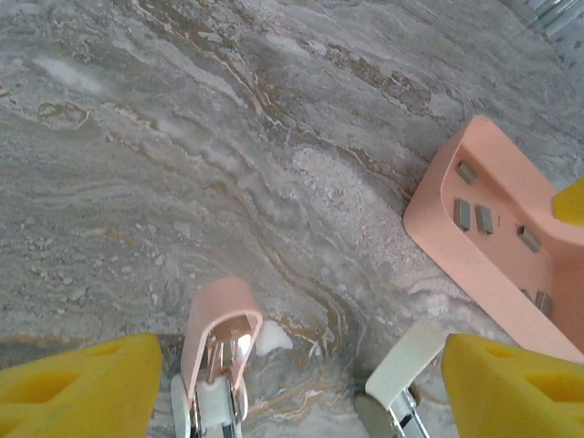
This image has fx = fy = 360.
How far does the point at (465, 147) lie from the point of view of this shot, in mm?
322
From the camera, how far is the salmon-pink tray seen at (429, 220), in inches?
9.6
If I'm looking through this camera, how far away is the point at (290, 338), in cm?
19.9
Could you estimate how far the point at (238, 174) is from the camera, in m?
0.220
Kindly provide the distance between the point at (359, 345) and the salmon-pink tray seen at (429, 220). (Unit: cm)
9.5
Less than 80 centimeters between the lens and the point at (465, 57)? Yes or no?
Yes.
